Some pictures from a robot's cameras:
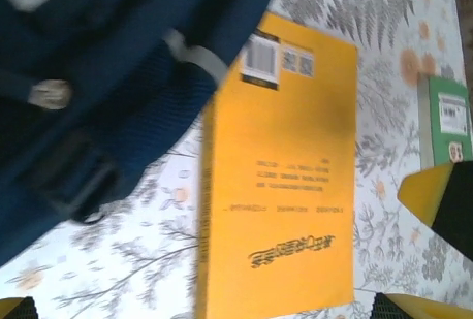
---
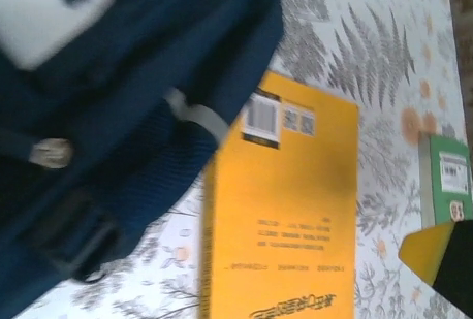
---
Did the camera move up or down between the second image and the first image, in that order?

down

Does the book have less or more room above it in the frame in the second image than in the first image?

more

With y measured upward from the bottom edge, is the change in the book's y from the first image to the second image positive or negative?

negative

